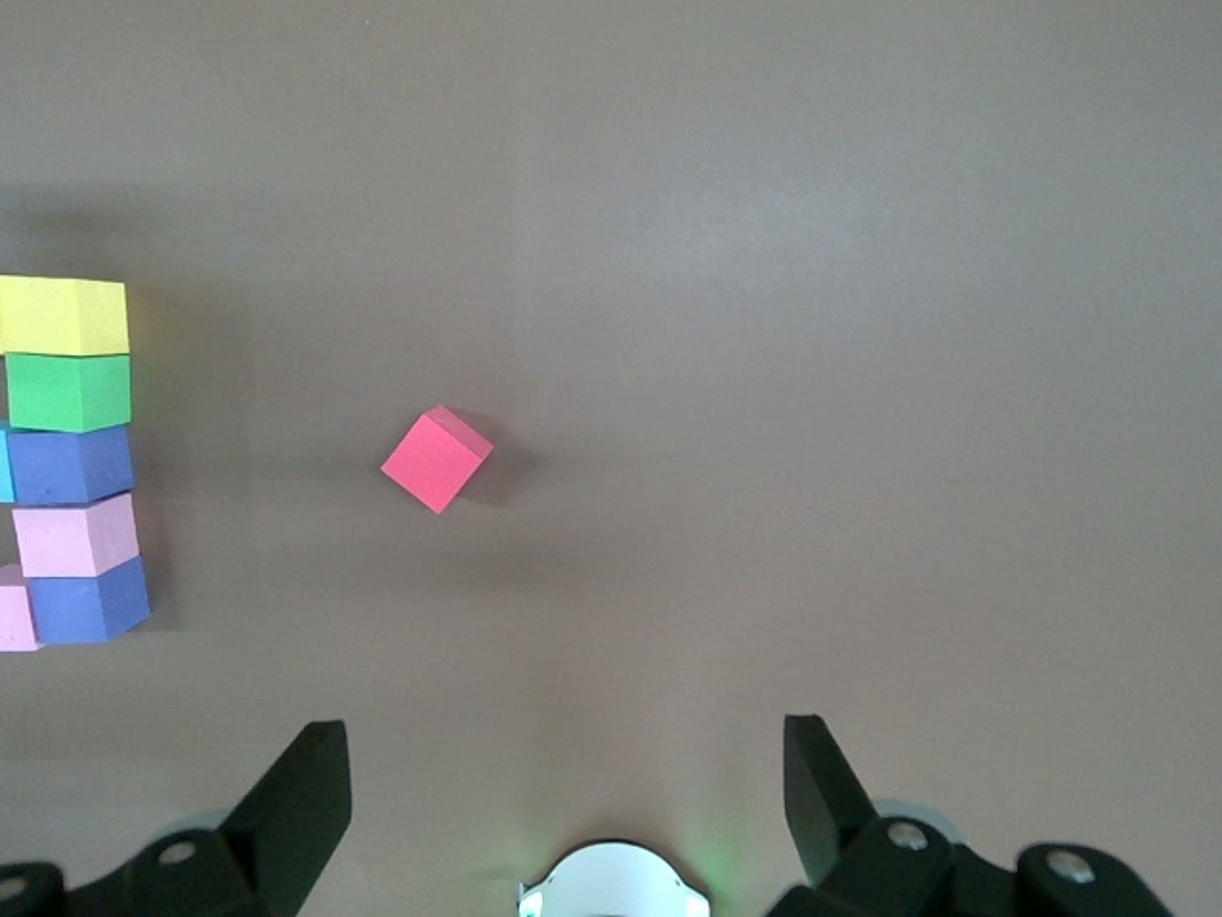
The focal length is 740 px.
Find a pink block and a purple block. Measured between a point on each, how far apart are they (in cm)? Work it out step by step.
Pink block: pixel (440, 453), depth: about 59.6 cm
Purple block: pixel (79, 610), depth: about 62.3 cm
Difference across the image: about 34.2 cm
Depth difference = 62.3 - 59.6 = 2.7 cm
Total distance = sqrt(difference across the image^2 + depth difference^2) = sqrt(34.2^2 + 2.7^2) = 34.3 cm
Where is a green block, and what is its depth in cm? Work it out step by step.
Location: (58, 392)
Edge pixels: (68, 358), (68, 430)
Apparent size = 430 - 358 = 72 px
True size: about 5.9 cm
Distance from the camera = focal length * true size / apparent size = 740 * 5.9 / 72 = 60.6 cm
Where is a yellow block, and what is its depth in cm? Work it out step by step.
Location: (58, 316)
Edge pixels: (64, 279), (64, 354)
Apparent size = 354 - 279 = 75 px
True size: about 5.8 cm
Distance from the camera = focal length * true size / apparent size = 740 * 5.8 / 75 = 57.2 cm
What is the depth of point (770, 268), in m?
0.62
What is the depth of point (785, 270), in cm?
62.2
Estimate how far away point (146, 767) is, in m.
0.72
